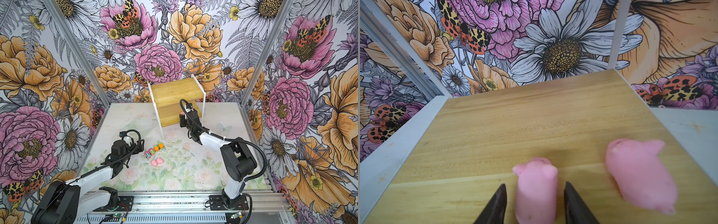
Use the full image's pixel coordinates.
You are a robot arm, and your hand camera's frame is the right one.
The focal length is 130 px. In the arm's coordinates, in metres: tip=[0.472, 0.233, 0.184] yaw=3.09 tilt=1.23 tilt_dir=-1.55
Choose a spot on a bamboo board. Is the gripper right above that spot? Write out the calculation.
Bamboo board: at (514, 126)
Spot straight below the gripper: (537, 195)
Error right in the picture ≈ -0.027 m
Error up in the picture ≈ 0.073 m
Picture right, in the arm's axes = (cos(yaw), sin(yaw)) = (cos(3.09), sin(3.09)) = (-0.999, 0.052)
Picture up, in the arm's axes = (-sin(yaw), cos(yaw)) = (-0.052, -0.999)
Move = error right × picture right + error up × picture up = -0.027 × (-0.999, 0.052) + 0.073 × (-0.052, -0.999) = (0.023, -0.074) m
Target = tip + move = (0.472, 0.233) + (0.023, -0.074) = (0.495, 0.159) m
Length of the move = √(0.023² + (-0.074)²) = 0.077 m
Lined up (within 0.02 m)? 0.077 ≥ 0.02, so no
